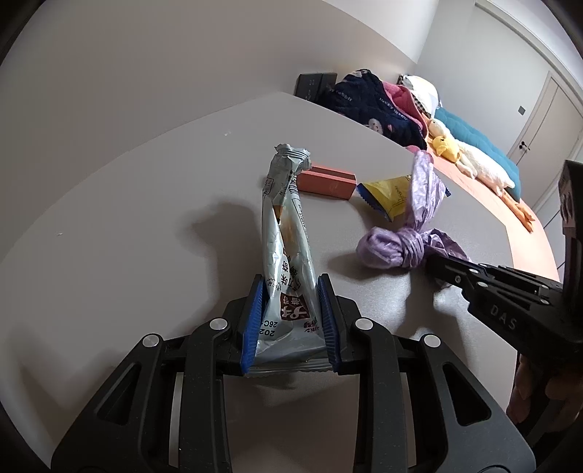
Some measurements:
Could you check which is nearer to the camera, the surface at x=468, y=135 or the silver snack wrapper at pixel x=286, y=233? The silver snack wrapper at pixel x=286, y=233.
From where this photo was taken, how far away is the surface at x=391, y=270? Around 0.167 metres.
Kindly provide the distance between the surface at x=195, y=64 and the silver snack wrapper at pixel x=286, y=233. The distance is about 0.246 metres.
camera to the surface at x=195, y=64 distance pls The camera is 0.197 metres from the surface at x=195, y=64.
